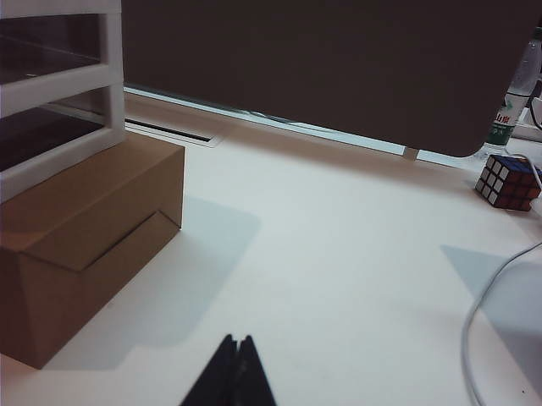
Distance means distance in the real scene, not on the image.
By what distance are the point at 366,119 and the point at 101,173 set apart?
0.45 m

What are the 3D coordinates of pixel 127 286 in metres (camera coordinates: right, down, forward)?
(-0.117, 0.067, 0.304)

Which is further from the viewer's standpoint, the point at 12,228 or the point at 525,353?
the point at 525,353

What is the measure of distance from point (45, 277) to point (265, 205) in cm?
26.0

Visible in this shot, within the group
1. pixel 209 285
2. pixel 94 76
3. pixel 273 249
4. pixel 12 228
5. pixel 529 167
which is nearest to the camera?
pixel 12 228

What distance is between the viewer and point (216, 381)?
8.1 centimetres

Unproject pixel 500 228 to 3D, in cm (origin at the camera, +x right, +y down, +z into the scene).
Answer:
(28.3, 3.4, 48.7)

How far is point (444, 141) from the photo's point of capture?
1.991ft

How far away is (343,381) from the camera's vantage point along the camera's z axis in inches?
10.30

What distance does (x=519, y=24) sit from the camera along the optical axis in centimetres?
50.1

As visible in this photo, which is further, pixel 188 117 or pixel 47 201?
pixel 188 117

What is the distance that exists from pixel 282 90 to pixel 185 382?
48.8 centimetres

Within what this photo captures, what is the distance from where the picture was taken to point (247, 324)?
0.29 m

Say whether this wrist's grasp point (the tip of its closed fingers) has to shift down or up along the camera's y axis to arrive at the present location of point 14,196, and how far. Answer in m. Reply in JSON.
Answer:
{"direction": "up", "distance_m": 0.040}

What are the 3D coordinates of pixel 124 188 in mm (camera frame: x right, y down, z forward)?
(-103, -9, 265)

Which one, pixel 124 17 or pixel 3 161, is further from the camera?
pixel 124 17

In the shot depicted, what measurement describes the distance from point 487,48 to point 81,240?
21.58 inches

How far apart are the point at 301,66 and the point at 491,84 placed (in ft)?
0.90

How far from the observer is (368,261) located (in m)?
0.38

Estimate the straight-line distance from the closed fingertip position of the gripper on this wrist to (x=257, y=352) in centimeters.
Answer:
18.5

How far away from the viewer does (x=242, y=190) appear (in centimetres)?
46.5

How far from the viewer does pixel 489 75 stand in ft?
1.77

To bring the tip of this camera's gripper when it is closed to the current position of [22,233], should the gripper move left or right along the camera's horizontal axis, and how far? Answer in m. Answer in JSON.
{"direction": "left", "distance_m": 0.124}

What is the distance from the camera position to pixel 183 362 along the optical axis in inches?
10.03

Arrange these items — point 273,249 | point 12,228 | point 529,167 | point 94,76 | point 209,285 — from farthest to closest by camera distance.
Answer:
point 529,167
point 273,249
point 209,285
point 94,76
point 12,228

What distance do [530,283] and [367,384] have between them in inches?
9.44

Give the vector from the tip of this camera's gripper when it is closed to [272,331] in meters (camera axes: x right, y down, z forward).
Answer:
(0.006, 0.060, 0.192)
